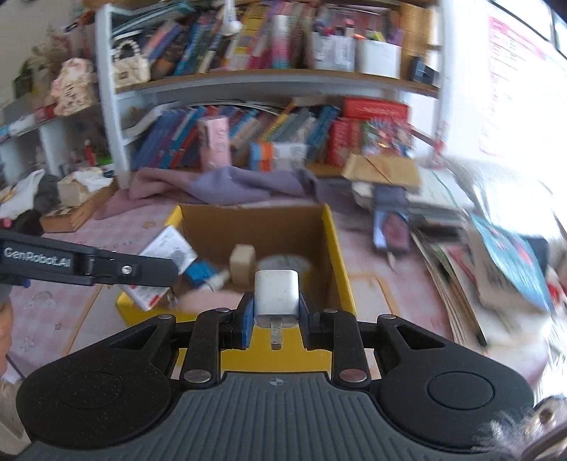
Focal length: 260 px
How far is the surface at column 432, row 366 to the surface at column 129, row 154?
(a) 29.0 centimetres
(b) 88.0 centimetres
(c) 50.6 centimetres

b

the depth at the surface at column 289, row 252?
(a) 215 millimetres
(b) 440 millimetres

b

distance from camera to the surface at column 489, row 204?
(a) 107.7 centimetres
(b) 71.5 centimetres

b

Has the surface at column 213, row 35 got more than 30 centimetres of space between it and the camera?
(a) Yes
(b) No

a

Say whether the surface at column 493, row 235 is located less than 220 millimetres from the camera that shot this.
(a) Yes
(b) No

b

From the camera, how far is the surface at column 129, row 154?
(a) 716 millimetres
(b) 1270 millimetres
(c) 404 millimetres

a

